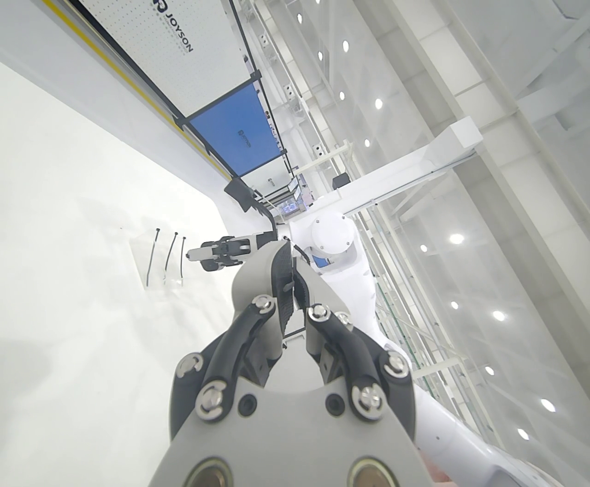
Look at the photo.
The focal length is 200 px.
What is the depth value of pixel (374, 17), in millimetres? 2849 millimetres
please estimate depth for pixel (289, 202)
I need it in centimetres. 326.1 centimetres
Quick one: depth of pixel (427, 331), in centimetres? 418.1 centimetres
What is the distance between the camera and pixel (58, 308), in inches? 8.6 inches
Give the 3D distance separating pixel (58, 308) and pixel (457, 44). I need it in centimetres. 368.9 centimetres
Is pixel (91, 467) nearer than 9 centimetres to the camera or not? No
